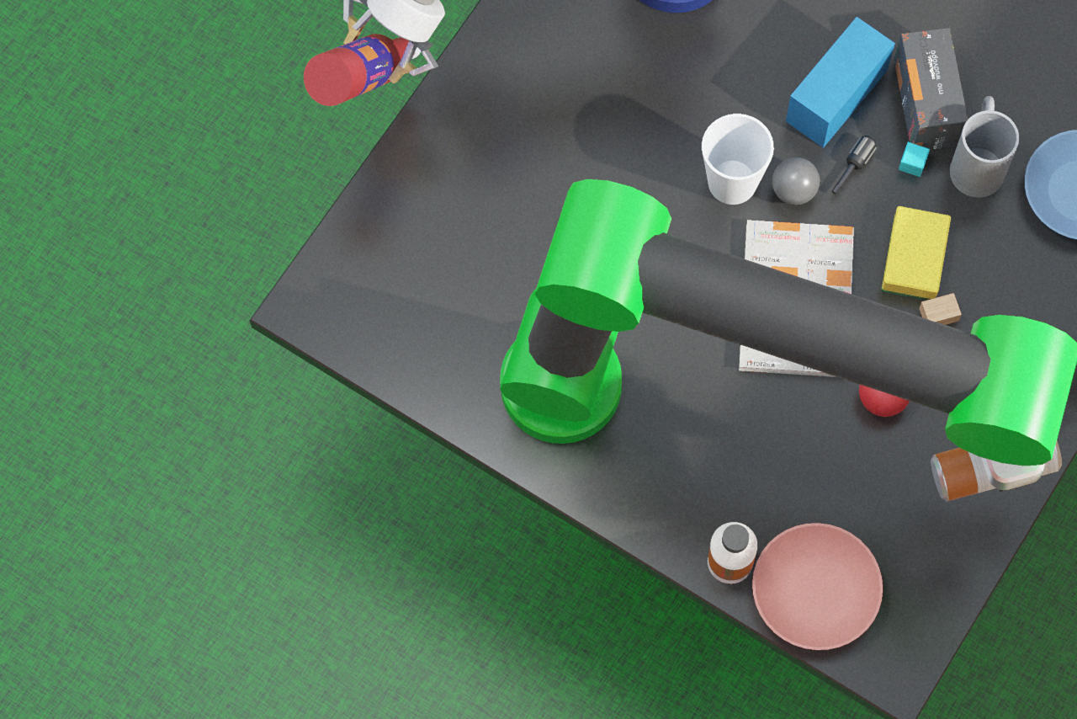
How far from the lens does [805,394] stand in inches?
119.11

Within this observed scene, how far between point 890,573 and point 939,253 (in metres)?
0.388

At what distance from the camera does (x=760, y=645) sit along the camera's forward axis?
3.705 metres

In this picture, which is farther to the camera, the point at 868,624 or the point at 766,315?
the point at 868,624

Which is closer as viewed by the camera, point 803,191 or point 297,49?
point 803,191

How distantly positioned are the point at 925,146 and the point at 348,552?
1.122m

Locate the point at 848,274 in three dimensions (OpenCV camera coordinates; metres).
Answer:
(0.368, -0.101, 3.058)

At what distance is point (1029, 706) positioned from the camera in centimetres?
367.1

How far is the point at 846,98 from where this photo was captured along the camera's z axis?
3067 mm

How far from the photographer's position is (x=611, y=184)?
2.561 metres

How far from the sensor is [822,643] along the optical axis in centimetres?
290.5

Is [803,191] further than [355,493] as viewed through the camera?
No

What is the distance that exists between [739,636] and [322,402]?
2.320ft

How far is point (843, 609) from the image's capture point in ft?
9.635

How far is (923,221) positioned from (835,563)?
42.8 centimetres

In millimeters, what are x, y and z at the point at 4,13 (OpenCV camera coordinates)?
(-839, -544, 4048)

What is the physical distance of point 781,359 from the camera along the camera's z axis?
3.024 meters
